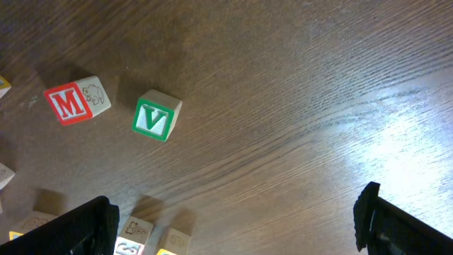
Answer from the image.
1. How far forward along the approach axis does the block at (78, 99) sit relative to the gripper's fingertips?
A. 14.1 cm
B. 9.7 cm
B. 9.7 cm
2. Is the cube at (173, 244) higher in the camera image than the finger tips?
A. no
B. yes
A. no
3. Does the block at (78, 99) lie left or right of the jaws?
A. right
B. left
B. left
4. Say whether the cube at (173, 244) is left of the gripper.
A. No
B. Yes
B. Yes
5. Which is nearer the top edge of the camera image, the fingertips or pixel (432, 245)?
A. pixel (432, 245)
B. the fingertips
B. the fingertips
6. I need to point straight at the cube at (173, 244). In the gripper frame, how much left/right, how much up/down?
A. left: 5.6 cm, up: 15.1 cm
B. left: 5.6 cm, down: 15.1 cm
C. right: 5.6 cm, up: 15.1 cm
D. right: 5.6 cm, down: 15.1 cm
B. left: 5.6 cm, down: 15.1 cm
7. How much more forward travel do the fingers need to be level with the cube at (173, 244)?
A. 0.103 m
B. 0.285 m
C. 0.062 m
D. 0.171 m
A. 0.103 m
